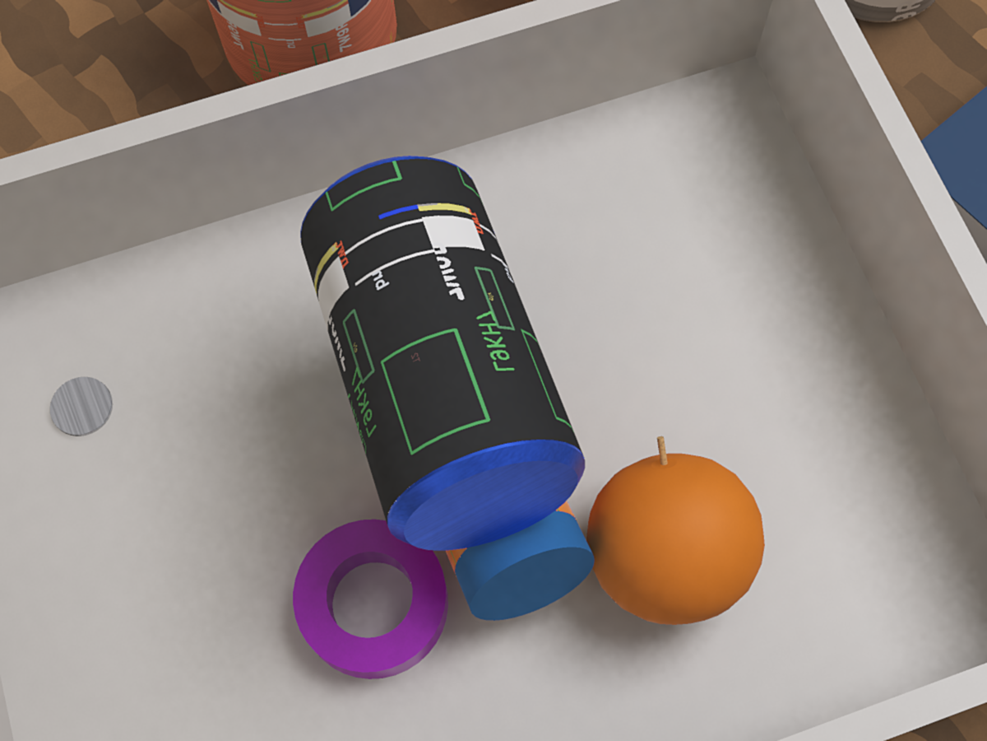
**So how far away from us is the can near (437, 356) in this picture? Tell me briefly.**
About 393 mm.

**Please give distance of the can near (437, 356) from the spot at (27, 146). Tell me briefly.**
approx 275 mm

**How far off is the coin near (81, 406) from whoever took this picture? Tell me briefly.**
Its depth is about 518 mm.

